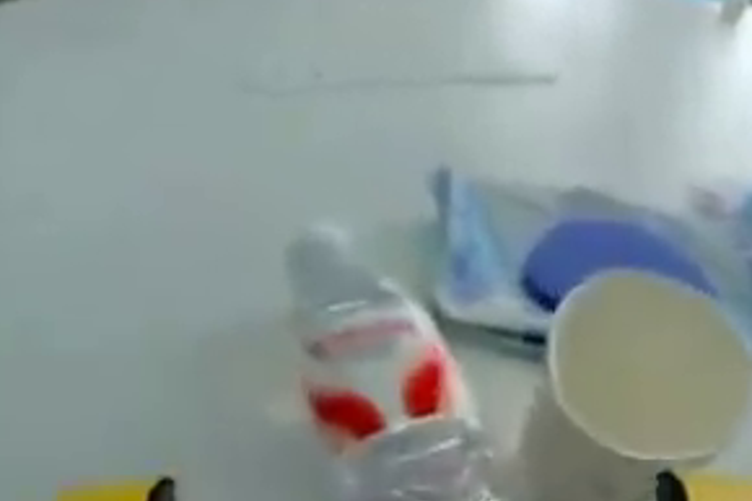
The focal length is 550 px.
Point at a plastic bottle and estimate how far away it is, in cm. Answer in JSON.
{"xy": [408, 406], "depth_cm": 15.5}
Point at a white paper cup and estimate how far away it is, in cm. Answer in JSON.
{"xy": [644, 393], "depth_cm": 16.7}
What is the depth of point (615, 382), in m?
0.17
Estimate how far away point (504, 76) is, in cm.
50.6
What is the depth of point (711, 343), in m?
0.16
